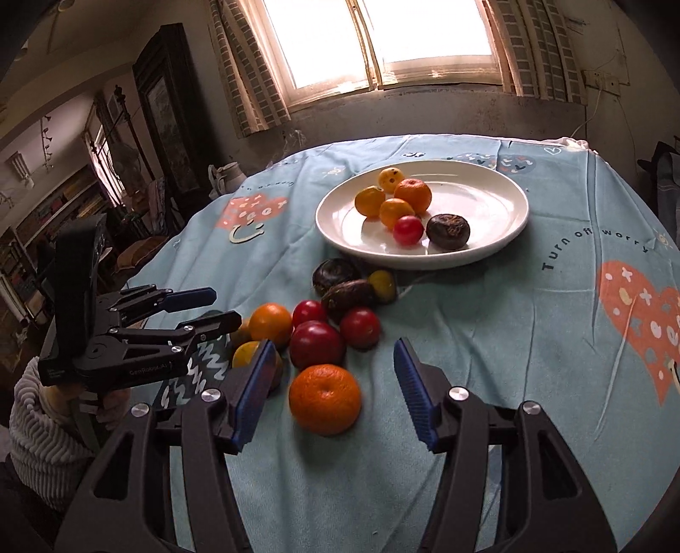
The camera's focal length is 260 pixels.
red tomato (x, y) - x=408, y=229
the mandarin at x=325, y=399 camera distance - 136 mm
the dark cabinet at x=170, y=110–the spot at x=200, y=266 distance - 1603 mm
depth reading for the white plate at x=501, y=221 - 239 mm
